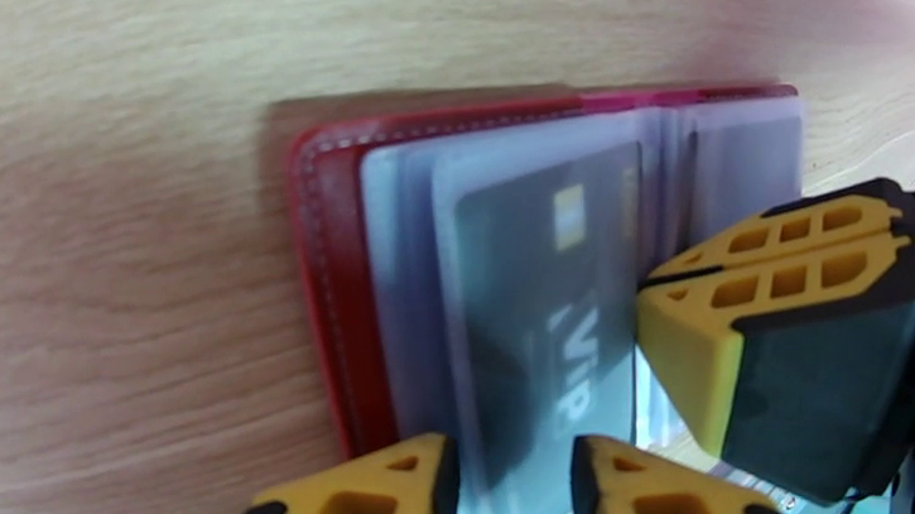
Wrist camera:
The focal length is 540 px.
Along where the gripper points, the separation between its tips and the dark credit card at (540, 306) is 0.021 meters.
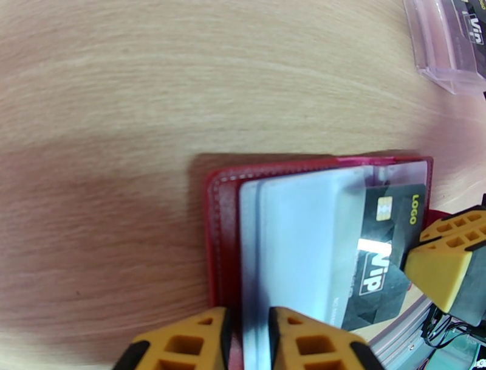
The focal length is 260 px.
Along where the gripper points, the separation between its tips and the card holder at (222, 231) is 0.011 meters.
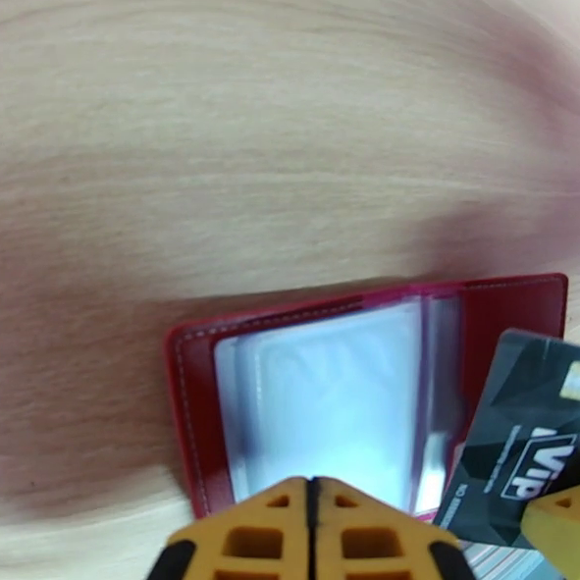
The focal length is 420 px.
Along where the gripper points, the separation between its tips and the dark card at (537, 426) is 0.014 meters.
